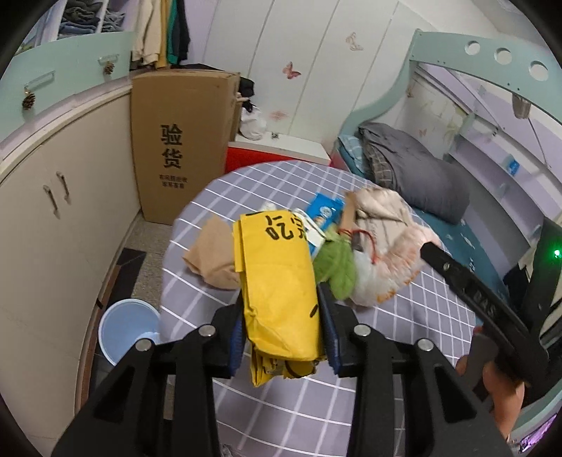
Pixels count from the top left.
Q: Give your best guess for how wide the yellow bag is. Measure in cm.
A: 3.5 cm
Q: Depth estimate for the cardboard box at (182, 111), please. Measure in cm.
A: 70.4 cm
